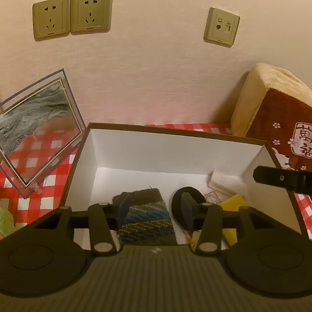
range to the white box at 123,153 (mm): 336
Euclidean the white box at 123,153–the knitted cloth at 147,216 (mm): 125
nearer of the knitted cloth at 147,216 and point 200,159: knitted cloth at 147,216
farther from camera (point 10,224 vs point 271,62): point 271,62
